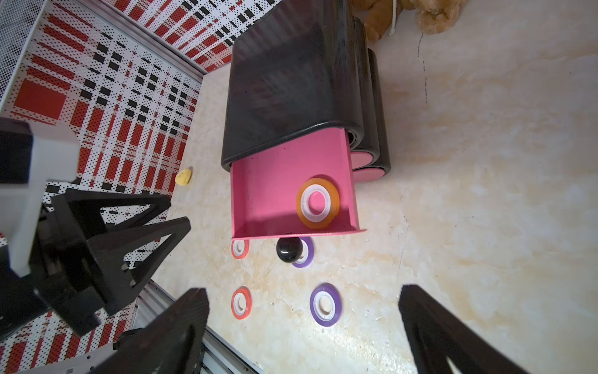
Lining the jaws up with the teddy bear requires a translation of twenty-one centimetres to the right and sixteen centimetres up.
